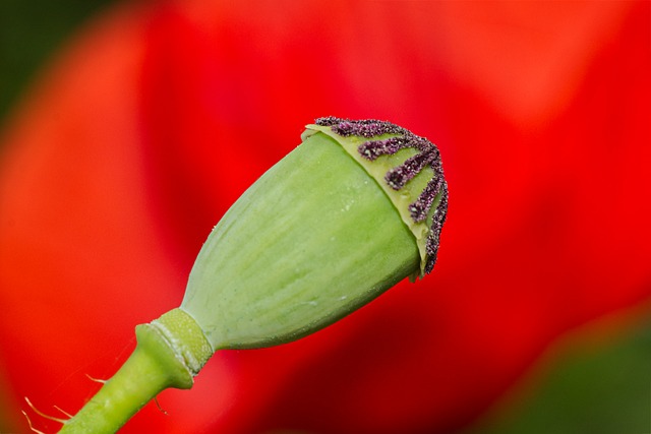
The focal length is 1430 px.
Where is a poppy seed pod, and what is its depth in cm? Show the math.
Position in the image: (319, 234)
Edges: (199, 323), (435, 148)
Apparent size = √((435 − 199)² + (323 − 148)²) = 294 px
Physical size ≈ 1.8 cm
Depth = focal length × physical size ÷ apparent size = 1430 × 1.8 ÷ 294 = 8.8 cm
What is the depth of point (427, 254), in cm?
9.0
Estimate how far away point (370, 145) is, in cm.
8.9
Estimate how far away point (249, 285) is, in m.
0.086
